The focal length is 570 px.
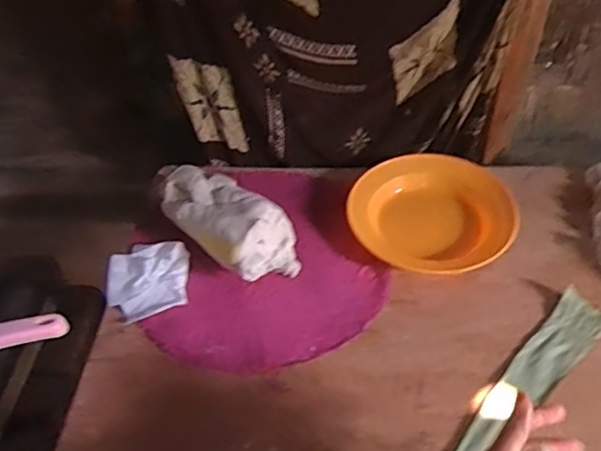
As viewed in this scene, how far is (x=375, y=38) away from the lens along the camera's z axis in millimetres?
792

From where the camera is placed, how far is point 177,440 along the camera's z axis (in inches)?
24.08

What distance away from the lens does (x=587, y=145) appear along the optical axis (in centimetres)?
106.4

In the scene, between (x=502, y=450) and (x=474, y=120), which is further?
(x=474, y=120)

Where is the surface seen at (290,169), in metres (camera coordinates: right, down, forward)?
(-0.016, -0.090, 0.916)

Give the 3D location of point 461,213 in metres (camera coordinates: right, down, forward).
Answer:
(0.226, -0.017, 0.811)

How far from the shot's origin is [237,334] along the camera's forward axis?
2.267 feet

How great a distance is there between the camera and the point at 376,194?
835mm

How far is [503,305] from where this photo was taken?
71.7 cm

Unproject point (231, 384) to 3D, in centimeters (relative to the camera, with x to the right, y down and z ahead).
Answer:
(-7.9, 18.1, 65.0)

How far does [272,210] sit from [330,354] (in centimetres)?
19.7

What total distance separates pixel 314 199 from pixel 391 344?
0.855 ft

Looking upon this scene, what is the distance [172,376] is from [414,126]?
50.6 centimetres

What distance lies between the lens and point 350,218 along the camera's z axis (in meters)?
0.807

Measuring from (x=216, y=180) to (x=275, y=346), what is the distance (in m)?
0.240

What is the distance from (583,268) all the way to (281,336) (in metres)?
0.400

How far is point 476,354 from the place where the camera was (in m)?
0.671

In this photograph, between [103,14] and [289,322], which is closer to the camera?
[289,322]

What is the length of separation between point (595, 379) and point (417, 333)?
197 mm

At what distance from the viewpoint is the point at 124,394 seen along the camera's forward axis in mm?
644

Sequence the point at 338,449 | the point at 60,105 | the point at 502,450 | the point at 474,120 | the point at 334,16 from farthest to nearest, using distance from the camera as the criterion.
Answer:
the point at 60,105 → the point at 474,120 → the point at 334,16 → the point at 338,449 → the point at 502,450

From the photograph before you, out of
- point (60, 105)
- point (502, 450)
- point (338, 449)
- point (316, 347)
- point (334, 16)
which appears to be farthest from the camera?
point (60, 105)

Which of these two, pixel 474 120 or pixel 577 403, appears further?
pixel 474 120
